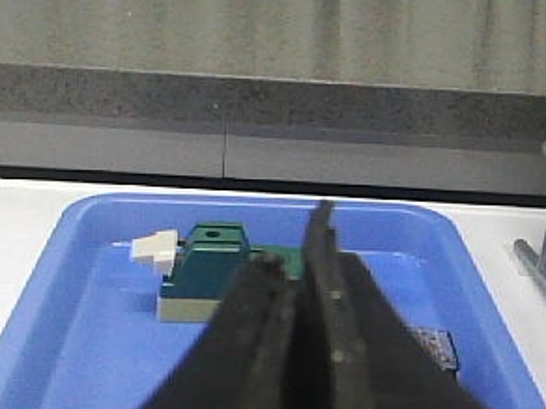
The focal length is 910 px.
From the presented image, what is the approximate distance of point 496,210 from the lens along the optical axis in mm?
735

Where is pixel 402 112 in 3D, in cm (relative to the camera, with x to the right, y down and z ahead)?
(10.2, -7.2, 71.6)

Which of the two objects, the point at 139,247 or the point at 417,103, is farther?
the point at 417,103

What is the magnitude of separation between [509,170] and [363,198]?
11.9cm

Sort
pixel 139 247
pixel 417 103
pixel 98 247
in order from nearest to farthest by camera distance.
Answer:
pixel 139 247 → pixel 98 247 → pixel 417 103

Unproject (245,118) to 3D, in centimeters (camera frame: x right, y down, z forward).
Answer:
(-2.2, -6.8, 72.3)

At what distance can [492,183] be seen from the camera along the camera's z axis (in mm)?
742

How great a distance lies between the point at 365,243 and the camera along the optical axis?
2.134ft

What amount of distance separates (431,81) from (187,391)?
2.176 ft

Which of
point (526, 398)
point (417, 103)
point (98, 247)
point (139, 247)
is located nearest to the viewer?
point (526, 398)

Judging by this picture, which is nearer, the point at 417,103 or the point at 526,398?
the point at 526,398

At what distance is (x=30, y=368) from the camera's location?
47.2 cm

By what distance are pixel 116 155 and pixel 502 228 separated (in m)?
0.309

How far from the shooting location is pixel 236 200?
65.0 centimetres

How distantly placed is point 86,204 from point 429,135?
0.897ft

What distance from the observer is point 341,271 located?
0.113 meters

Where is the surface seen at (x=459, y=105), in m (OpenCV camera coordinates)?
(0.146, -0.077, 0.711)

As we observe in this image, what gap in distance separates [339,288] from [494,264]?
565 mm

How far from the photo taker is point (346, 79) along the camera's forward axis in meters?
0.720

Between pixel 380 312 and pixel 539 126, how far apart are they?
64.9 cm

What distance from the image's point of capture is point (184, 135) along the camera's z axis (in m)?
0.730

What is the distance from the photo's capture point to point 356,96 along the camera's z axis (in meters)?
0.711
